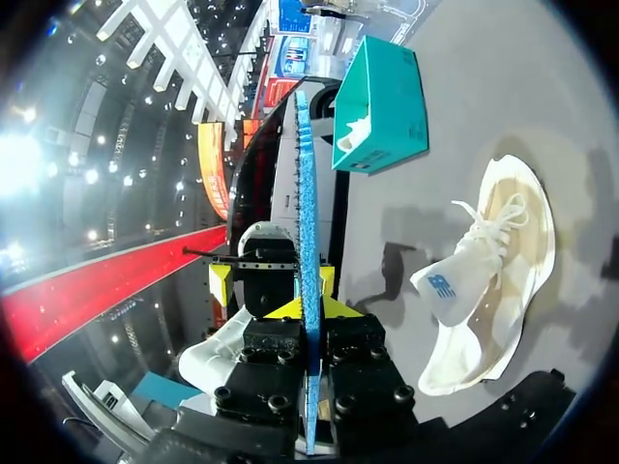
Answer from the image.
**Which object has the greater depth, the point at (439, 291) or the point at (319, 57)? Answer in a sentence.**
In this photo, of the point at (439, 291) and the point at (319, 57), the more distant one is the point at (319, 57).

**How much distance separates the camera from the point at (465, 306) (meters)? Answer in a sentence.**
The point at (465, 306) has a depth from the camera of 0.12 meters.

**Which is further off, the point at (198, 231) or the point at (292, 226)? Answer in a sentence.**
Of the point at (198, 231) and the point at (292, 226), the camera is farther from the point at (198, 231).

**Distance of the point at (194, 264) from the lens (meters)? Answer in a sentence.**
The range from the camera to the point at (194, 264) is 5.75 meters.

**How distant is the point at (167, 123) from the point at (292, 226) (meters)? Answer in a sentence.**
The segment joining the point at (292, 226) and the point at (167, 123) has a length of 4.86 meters.

